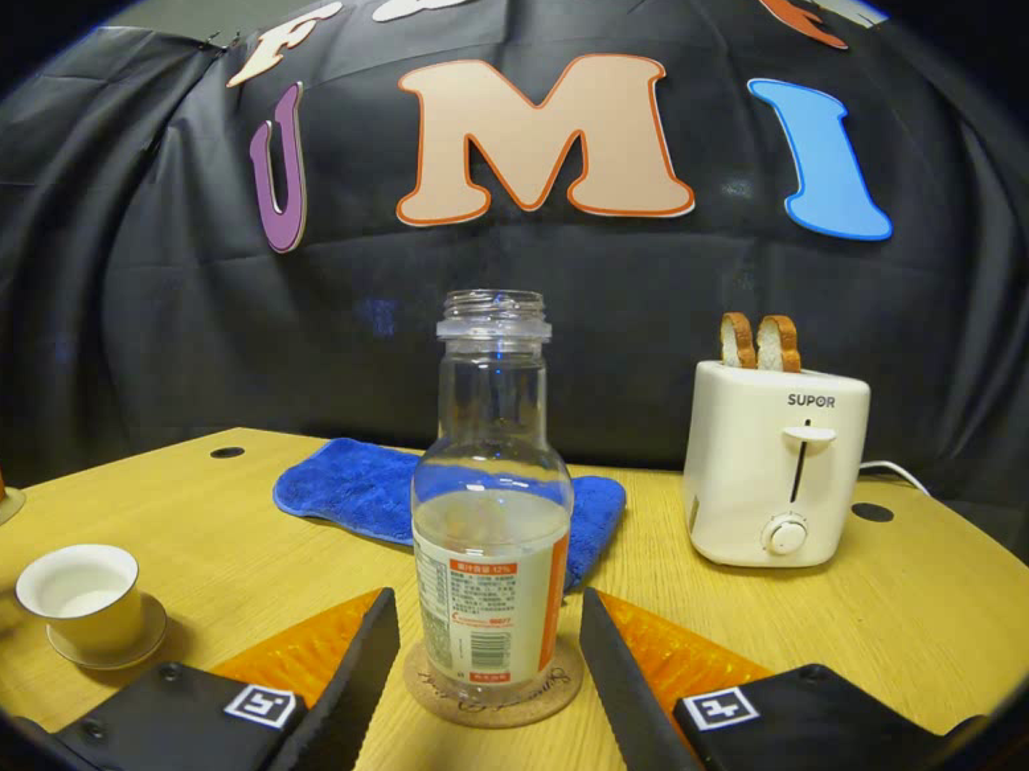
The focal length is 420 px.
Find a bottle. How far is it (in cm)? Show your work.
Location: (491, 476)
Edge pixels: (411, 497), (572, 497)
Size in pixels = 572 - 411 = 161 px
Real size ≈ 5.5 cm
Distance from the camera = focal length * real size / size in pixels = 420 * 5.5 / 161 = 14.3 cm
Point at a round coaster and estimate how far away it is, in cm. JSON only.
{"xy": [549, 694], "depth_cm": 16.7}
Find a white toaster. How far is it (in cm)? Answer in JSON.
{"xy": [779, 421], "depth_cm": 24.2}
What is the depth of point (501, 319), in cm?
13.5
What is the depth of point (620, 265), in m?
0.456
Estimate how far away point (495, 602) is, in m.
0.135
